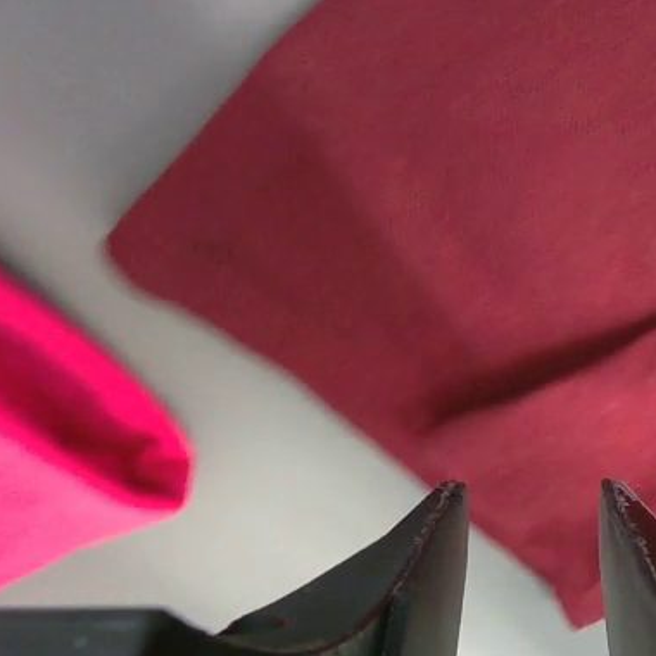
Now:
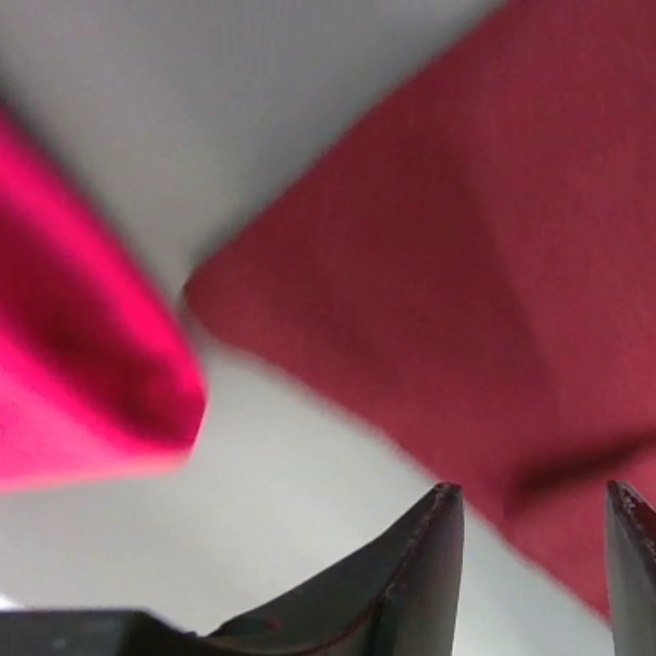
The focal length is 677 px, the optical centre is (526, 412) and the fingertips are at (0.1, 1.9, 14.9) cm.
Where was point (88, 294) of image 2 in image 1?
[80, 392]
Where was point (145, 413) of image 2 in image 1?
[143, 482]
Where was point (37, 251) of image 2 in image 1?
[32, 363]
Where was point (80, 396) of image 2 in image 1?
[86, 473]
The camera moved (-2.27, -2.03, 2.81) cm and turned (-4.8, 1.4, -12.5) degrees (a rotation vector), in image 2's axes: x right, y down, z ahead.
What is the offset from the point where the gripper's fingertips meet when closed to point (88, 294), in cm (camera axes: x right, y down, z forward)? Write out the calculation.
Same point in image 1: (80, 392)
Lens distortion: small
With the camera's turn undone = (80, 392) rotated by (4.8, -1.4, 12.5) degrees = (72, 234)
Shift in y = 234 − 294 = -60 px
Pixels from centre = 234 − 412 = -178 px
Depth = (focal length × move down − pixels from centre × move ahead) ÷ shift = (677 × (-2.03) − (-178) × 2.81) ÷ (-60) = (-1374.31 − (-500.18)) ÷ (-60) = -874.13 ÷ (-60) = 14.6 cm
Right of the camera = (x − centre x) × depth ÷ focal length = (88 − 526) × 14.6 ÷ 677 = -9.4 cm
Down from the camera = (y − centre y) × depth ÷ focal length = (294 − 412) × 14.6 ÷ 677 = -2.5 cm
From the fingertips = (right, down, depth) − fingertips = (-9.4, -2.5, 14.6) − (0.1, 1.9, 14.9) = (-9.5, -4.4, -0.3) cm
Between the fingers? no
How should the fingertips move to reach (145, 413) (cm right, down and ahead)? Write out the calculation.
Same point in image 1: (143, 482)
Lens distortion: small
With the camera's turn undone = (143, 482) rotated by (4.8, -1.4, 12.5) degrees = (121, 339)
Shift in y = 339 − 413 = -74 px
Pixels from centre = 339 − 412 = -73 px
Depth = (focal length × move down − pixels from centre × move ahead) ÷ shift = (677 × (-2.03) − (-73) × 2.81) ÷ (-74) = (-1374.31 − (-205.13)) ÷ (-74) = -1169.18 ÷ (-74) = 15.8 cm
Right of the camera = (x − centre x) × depth ÷ focal length = (145 − 526) × 15.8 ÷ 677 = -8.9 cm
Down from the camera = (y − centre y) × depth ÷ focal length = (413 − 412) × 15.8 ÷ 677 = 0.0 cm
From the fingertips = (right, down, depth) − fingertips = (-8.9, 0.0, 15.8) − (0.1, 1.9, 14.9) = (-9.0, -1.9, 0.9) cm
Between the fingers? no
